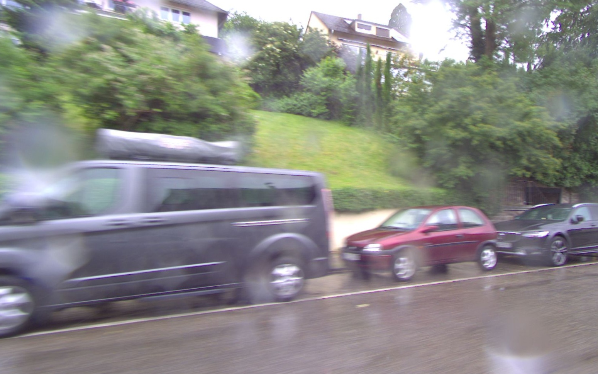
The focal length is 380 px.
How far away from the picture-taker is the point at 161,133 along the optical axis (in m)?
9.81

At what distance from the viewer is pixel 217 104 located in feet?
32.5

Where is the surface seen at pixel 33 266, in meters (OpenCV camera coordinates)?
(-2.89, 0.84, 4.36)

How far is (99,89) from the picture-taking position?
8947 mm

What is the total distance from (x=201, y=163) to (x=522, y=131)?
33.2 feet

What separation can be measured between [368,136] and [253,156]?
7.57 m

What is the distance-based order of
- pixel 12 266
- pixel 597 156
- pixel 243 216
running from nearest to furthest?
pixel 12 266 → pixel 243 216 → pixel 597 156

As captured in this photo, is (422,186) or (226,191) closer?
(226,191)

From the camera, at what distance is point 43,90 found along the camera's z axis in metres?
9.43

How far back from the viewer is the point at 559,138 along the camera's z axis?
45.9ft

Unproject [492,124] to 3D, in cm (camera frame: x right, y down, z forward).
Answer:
(604, -189, 1153)

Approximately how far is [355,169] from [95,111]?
27.0ft

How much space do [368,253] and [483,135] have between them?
21.7 ft

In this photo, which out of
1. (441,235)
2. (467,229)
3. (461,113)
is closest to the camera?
(441,235)

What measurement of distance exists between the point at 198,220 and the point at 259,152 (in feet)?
27.9

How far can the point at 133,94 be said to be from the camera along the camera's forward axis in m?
9.12

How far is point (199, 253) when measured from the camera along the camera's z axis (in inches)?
200

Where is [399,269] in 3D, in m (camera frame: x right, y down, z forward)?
(1.90, 1.49, 7.02)

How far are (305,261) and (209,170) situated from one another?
2.15 metres

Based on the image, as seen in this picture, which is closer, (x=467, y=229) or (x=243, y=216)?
(x=243, y=216)

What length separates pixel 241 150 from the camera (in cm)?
1128

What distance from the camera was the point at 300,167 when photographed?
12.7 meters

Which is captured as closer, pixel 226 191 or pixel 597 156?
pixel 226 191
